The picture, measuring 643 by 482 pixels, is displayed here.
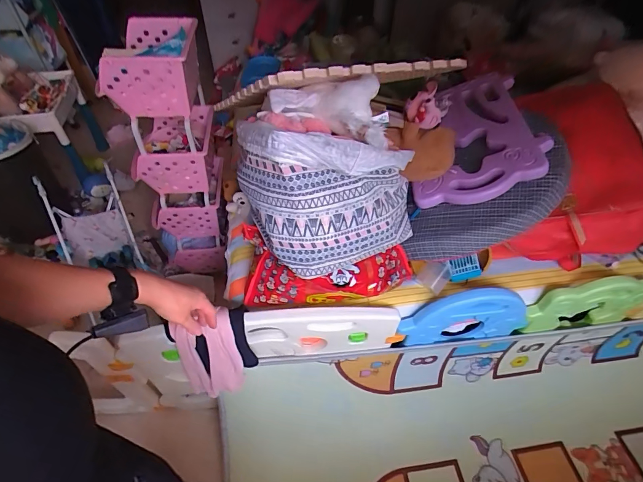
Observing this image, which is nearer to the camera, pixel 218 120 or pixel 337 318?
pixel 337 318

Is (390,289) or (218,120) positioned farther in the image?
(218,120)

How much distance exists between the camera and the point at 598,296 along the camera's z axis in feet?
3.284

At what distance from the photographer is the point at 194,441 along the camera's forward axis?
3.958 feet

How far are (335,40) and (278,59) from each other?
1.042 feet

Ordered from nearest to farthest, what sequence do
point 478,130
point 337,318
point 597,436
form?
point 337,318, point 478,130, point 597,436

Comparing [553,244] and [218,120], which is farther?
[218,120]

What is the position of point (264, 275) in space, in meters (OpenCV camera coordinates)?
(-0.148, 0.088, 0.941)

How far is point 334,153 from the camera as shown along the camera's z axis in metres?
0.701

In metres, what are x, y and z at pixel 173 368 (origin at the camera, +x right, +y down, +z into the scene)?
(-0.410, 0.354, 1.012)

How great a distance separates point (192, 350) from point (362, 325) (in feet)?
1.440

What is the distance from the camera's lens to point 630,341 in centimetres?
128.0

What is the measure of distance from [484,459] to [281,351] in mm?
792

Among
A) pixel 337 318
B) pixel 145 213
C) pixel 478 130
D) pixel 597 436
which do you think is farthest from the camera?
pixel 145 213

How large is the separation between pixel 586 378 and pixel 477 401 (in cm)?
40.5

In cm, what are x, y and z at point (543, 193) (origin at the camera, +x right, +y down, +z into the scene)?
(54.7, -11.6, 90.0)

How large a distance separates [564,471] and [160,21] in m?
1.872

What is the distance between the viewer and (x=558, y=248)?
1.002 m

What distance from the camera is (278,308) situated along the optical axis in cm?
94.4

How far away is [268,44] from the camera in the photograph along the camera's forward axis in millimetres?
2100

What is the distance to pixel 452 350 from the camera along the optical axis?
45.59 inches

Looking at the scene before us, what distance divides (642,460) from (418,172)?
1223 millimetres

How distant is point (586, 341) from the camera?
1221mm
